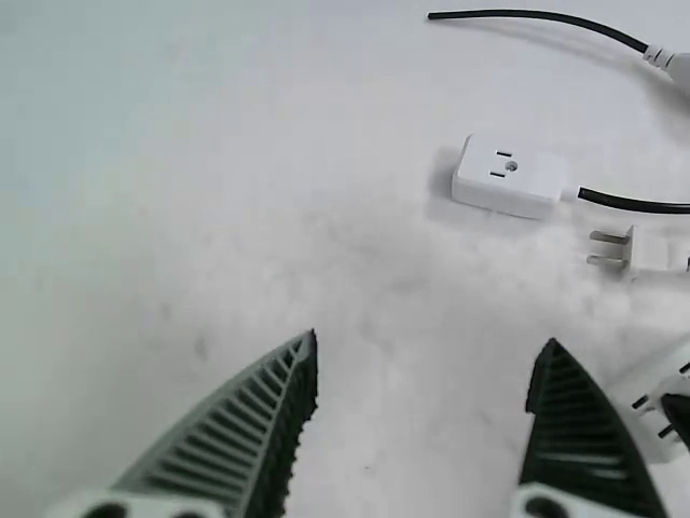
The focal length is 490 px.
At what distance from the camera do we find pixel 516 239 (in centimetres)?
23.4

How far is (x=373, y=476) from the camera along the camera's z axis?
0.20 m

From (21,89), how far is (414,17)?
274 mm

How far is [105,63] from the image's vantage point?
337 mm

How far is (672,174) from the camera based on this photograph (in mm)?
237

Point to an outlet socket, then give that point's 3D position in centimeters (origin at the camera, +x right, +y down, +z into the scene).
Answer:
(507, 178), at (7.4, -3.7, 22.5)

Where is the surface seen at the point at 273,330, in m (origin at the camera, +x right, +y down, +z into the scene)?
(-0.035, 0.034, 0.231)

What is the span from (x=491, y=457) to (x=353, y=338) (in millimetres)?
75

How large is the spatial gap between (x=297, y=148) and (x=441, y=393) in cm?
15.6

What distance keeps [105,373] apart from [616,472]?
0.22 meters

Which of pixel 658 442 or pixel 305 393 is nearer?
pixel 305 393

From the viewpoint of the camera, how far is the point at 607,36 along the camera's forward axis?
28.2 centimetres

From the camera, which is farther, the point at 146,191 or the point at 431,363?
the point at 146,191

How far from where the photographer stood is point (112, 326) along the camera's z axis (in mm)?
244

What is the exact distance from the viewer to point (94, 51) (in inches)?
13.59

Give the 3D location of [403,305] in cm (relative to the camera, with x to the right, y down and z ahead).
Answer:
(2.7, 2.2, 22.7)

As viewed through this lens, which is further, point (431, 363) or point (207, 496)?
point (431, 363)

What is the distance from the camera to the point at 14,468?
0.718 feet
